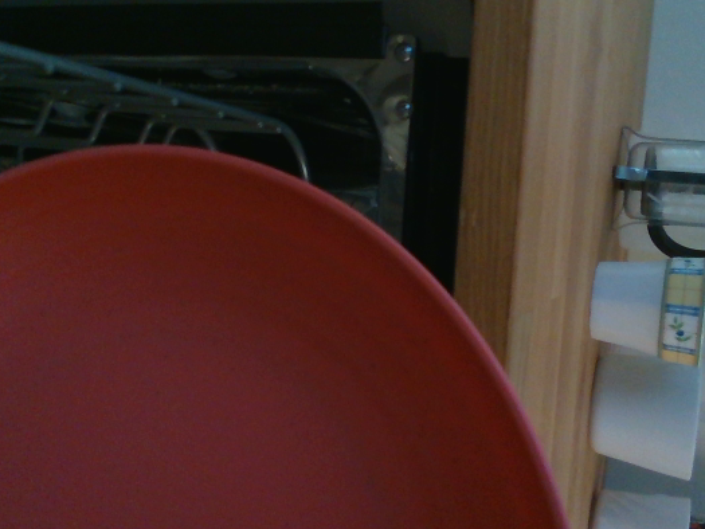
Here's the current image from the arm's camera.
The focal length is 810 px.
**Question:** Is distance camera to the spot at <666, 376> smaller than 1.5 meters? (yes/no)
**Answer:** Yes.

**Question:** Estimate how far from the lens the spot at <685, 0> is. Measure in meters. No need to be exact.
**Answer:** It's roughly 0.89 meters from the lens.

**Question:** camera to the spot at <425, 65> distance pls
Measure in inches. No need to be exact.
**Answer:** I'd estimate 15 inches.

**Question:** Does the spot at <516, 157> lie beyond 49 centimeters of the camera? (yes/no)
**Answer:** No.

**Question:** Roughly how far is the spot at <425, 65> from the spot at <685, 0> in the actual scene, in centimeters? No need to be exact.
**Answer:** The distance is about 64 centimeters.

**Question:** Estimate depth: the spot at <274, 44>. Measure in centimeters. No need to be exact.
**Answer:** Approximately 39 centimeters.

